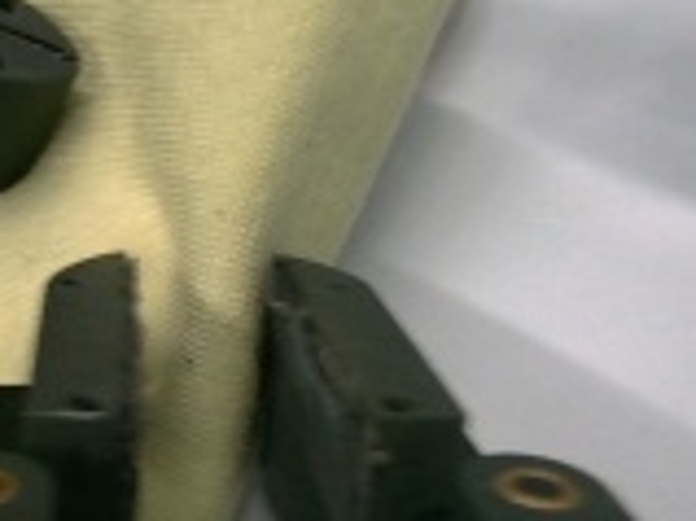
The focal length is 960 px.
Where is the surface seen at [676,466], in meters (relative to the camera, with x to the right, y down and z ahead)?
(0.033, 0.022, 0.110)

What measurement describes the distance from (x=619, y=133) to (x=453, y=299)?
0.032 meters

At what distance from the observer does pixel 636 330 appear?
0.390 ft

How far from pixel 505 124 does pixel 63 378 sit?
83mm

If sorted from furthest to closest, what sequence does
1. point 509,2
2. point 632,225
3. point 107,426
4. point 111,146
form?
point 509,2
point 632,225
point 111,146
point 107,426

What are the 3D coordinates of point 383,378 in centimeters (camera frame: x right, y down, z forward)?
(0.2, 0.9, 7.6)

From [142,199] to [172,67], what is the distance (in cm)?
2.3

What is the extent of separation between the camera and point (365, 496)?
72mm

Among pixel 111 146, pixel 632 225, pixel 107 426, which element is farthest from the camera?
pixel 632 225

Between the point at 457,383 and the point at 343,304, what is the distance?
0.035 metres

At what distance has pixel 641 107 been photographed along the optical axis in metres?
0.136

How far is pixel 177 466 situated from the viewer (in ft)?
0.297

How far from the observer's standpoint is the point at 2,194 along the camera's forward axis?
0.110 metres

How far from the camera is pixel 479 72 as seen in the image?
0.471ft

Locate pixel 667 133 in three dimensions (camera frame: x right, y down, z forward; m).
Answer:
(0.039, -0.016, 0.134)

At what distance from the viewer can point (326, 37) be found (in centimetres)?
9.5

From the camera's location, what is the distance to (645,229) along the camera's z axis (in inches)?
4.97

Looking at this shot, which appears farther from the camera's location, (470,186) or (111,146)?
(470,186)

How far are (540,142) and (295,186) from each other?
5.0cm

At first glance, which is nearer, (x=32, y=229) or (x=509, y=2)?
(x=32, y=229)

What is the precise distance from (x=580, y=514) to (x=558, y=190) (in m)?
0.068

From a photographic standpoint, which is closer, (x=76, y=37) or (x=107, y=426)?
(x=107, y=426)

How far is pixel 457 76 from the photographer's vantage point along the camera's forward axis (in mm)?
144
